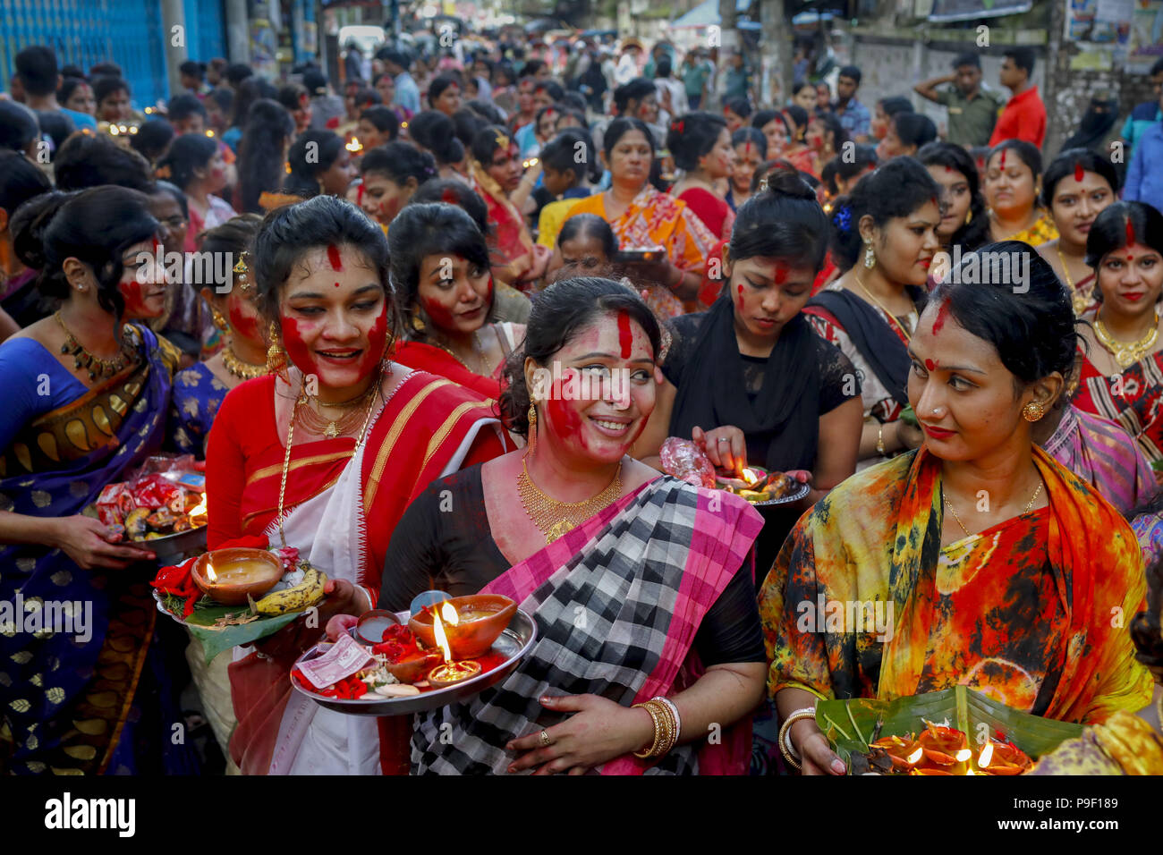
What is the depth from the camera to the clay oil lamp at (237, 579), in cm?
236.9
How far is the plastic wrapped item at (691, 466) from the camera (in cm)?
320.1
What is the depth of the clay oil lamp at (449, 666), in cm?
203.5
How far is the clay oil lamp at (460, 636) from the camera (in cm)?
208.6
